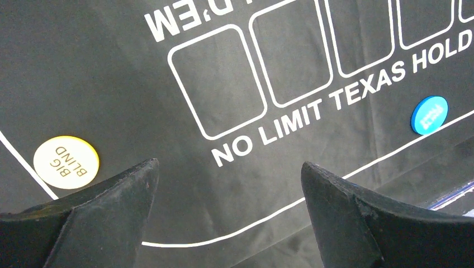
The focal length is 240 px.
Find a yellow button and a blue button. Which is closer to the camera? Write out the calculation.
Yellow button: at (66, 157), depth ≈ 21.1 cm
Blue button: at (430, 113), depth ≈ 30.1 cm
Comparison: 21.1 < 30.1
Answer: yellow button
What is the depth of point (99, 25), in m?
0.19
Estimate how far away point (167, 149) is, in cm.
23.7
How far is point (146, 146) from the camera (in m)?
0.23
